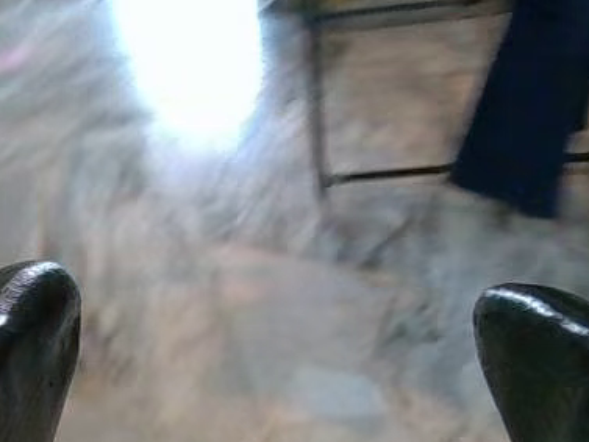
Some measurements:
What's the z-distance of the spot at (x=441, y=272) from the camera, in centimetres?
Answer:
Close to 106 centimetres.
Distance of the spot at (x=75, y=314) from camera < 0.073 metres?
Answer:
No
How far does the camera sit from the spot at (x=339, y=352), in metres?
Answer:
I'd estimate 0.95 metres.
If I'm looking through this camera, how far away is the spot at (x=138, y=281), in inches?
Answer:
Roughly 43 inches.
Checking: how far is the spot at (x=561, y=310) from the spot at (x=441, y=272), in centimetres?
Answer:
About 100 centimetres, straight-line.
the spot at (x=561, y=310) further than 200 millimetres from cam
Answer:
No
